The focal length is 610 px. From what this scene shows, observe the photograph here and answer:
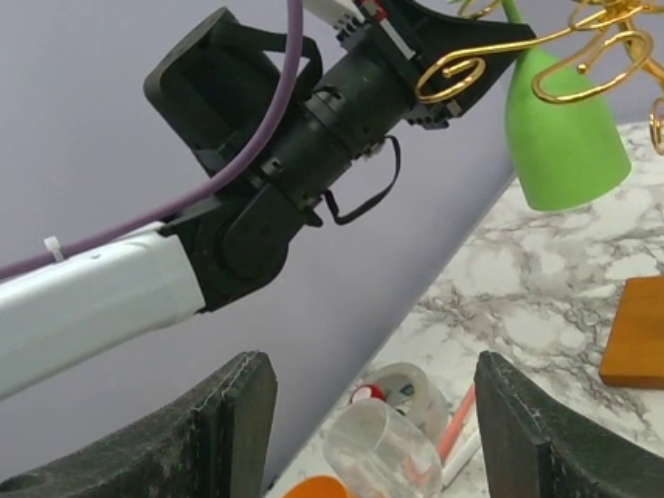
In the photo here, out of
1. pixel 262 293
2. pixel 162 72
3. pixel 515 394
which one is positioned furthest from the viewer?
pixel 262 293

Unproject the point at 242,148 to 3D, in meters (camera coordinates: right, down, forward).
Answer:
(-0.052, -0.060, 0.375)

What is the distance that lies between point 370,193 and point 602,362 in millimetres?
391

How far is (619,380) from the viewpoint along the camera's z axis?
51.5 centimetres

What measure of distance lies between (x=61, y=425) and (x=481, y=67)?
0.54 meters

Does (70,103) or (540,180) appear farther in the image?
(70,103)

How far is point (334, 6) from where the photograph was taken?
389mm

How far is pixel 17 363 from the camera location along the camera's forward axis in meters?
0.33

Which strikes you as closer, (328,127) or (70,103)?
(328,127)

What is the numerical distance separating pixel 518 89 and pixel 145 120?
0.40 meters

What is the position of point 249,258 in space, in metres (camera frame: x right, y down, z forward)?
(-0.049, 0.006, 0.374)

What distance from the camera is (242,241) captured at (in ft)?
1.21

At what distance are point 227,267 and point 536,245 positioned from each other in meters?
0.49

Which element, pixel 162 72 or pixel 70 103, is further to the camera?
pixel 70 103

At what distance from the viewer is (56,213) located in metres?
0.63

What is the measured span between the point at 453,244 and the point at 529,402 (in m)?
0.82

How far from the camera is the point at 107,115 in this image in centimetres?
64.7

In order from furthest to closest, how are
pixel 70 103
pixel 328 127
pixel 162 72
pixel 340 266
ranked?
pixel 340 266, pixel 70 103, pixel 328 127, pixel 162 72

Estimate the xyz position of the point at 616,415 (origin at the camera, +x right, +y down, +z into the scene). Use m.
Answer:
(0.251, 0.146, 0.505)

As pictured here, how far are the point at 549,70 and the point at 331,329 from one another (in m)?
0.47

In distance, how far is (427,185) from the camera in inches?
34.37

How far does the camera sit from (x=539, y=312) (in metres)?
0.66

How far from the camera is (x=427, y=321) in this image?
769 millimetres
